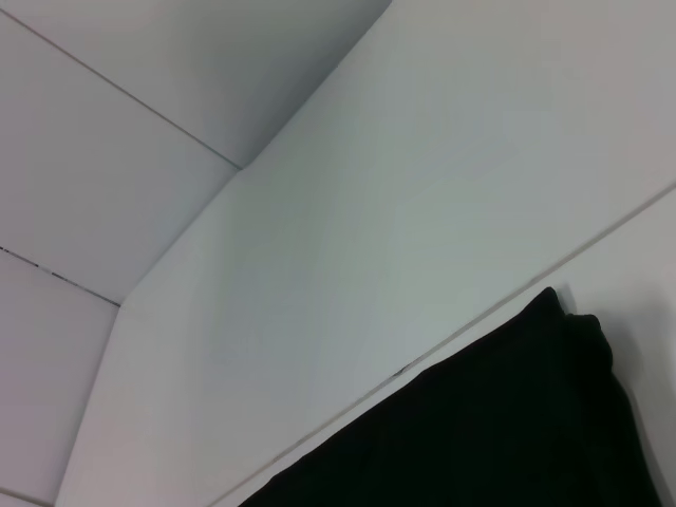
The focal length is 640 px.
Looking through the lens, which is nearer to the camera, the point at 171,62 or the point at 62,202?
the point at 171,62

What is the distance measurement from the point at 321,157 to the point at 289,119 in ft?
0.65

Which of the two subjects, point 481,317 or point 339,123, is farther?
point 339,123

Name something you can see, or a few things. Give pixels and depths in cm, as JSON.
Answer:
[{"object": "shirt", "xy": [475, 434], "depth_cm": 35.0}]

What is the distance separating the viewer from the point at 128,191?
39.52 inches

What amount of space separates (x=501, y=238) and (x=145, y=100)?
640mm

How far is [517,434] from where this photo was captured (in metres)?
0.33

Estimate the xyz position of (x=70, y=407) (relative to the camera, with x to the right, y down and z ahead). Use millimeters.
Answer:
(-429, 237, 1011)

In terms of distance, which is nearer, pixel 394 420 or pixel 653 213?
pixel 653 213

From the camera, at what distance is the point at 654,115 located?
369 millimetres

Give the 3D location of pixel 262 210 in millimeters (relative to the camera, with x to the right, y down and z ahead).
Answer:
(-105, -59, 826)

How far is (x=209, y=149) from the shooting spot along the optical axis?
3.150 feet

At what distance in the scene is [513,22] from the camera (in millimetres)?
552

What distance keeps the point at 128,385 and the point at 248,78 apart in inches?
18.13

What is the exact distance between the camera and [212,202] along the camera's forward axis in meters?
1.02

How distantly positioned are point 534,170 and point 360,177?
24.0 cm

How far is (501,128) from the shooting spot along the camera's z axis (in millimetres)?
487

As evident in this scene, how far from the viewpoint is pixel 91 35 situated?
2.710 ft
